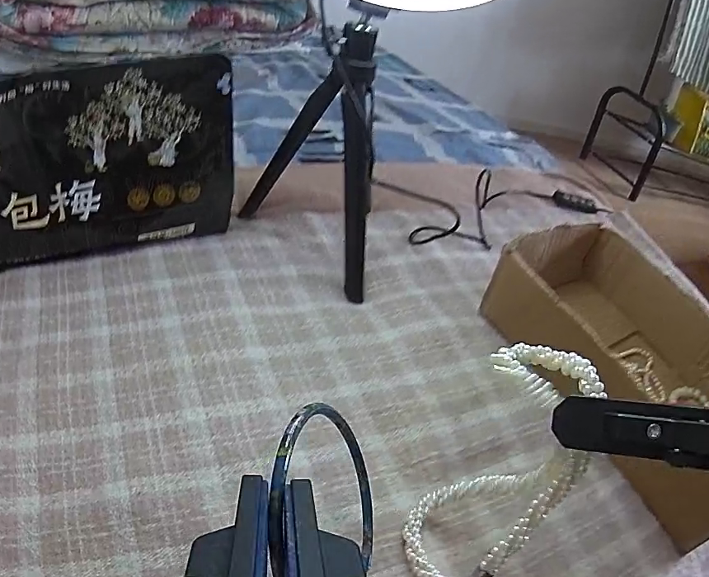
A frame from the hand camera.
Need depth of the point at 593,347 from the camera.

Depth: 30.2cm.

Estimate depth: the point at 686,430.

About 12.5cm from the camera.

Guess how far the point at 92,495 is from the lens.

It's roughly 21.1cm from the lens.

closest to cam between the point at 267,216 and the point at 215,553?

The point at 215,553.

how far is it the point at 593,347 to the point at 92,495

Around 30.6cm, point to point.

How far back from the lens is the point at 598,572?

I'd estimate 23.6cm.

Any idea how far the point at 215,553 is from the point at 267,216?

I'd say 37.8cm.

